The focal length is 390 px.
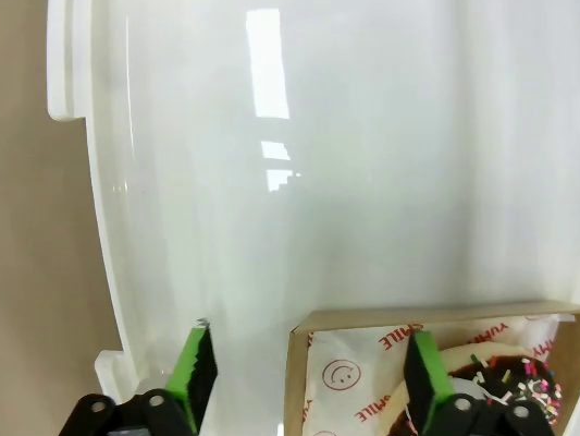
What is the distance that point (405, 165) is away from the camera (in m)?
0.150

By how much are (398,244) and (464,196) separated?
0.034 meters

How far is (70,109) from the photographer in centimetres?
12.7

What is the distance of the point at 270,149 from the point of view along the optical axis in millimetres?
150

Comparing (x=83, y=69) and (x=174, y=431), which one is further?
(x=83, y=69)

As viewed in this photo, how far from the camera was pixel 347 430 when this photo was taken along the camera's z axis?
0.172 m

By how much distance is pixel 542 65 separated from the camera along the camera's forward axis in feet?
0.452

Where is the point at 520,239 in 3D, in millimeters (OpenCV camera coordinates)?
(103, 9, 155)

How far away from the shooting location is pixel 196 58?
0.142 metres

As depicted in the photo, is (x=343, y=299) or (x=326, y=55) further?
(x=343, y=299)

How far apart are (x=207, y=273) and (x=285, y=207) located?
0.043 meters

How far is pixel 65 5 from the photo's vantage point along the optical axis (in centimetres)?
11.8

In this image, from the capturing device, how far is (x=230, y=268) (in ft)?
0.528

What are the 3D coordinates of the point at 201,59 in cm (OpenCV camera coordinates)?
(-3.4, -6.2, 14.2)

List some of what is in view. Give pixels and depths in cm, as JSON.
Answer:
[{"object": "brown paper box", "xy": [443, 323], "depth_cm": 15.1}]

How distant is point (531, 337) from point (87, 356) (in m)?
0.220

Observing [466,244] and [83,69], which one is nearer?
[83,69]

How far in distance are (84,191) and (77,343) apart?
0.082 meters
